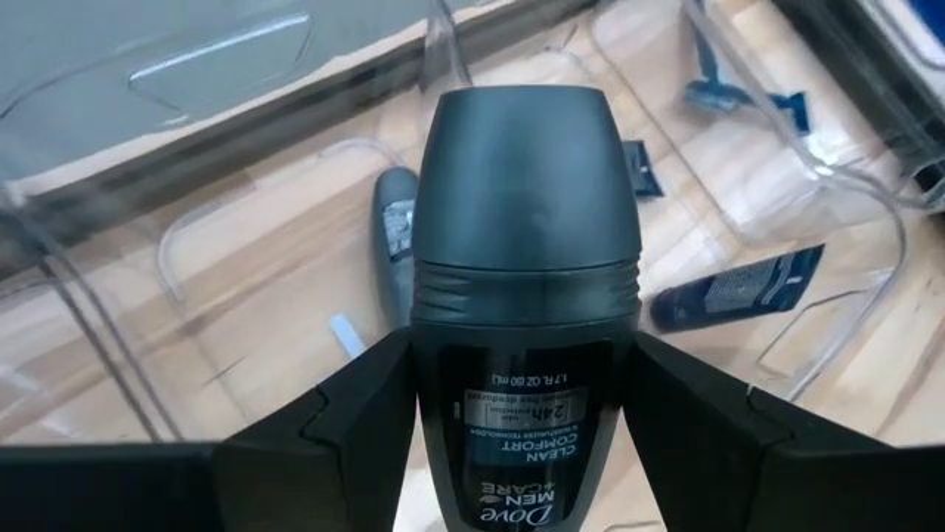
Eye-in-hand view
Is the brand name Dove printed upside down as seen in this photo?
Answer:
Yes, the brand name appears upside down.
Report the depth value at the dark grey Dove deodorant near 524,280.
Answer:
It's 8.0 cm away.
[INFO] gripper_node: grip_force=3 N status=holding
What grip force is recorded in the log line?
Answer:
3 N
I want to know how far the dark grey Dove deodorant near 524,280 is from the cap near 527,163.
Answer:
Approximately 2.0 cm.
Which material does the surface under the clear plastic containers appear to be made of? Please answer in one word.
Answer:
Wood
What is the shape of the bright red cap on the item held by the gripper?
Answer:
The cap is dark grey, not red.
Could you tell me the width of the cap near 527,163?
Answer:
4.1 cm
